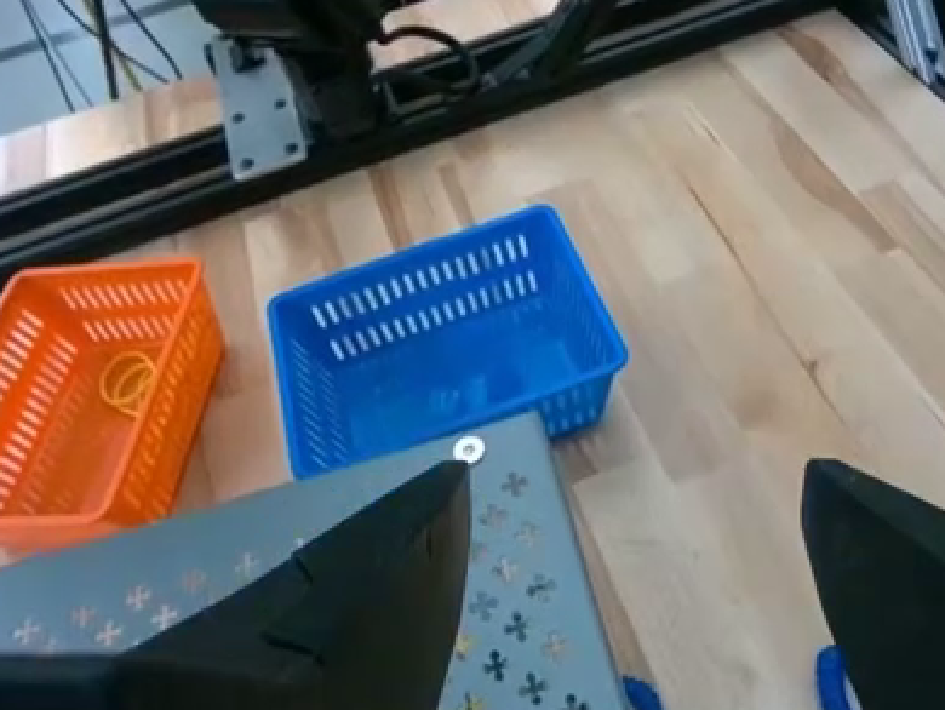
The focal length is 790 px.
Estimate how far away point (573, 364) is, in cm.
41.2
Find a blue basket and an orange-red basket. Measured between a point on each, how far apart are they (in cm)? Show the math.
Blue basket: at (444, 345), depth ≈ 42.8 cm
Orange-red basket: at (44, 403), depth ≈ 42.9 cm
Gap across the image ≈ 22.4 cm
Depth gap = 42.9 - 42.8 = 0.1 cm
Distance = √(gap across the image² + depth gap²) = √(22.4² + 0.1²) = 22.4 cm
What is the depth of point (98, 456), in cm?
41.6
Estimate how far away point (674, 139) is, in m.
0.513
